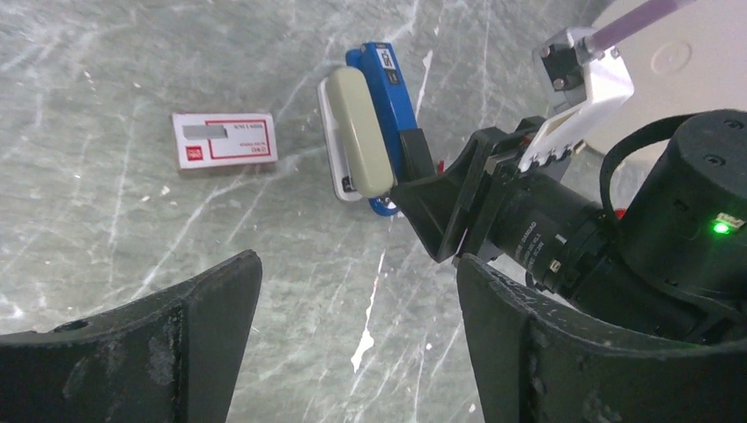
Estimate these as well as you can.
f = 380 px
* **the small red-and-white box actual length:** 6.7cm
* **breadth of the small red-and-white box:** 3.7cm
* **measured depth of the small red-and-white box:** 26.6cm
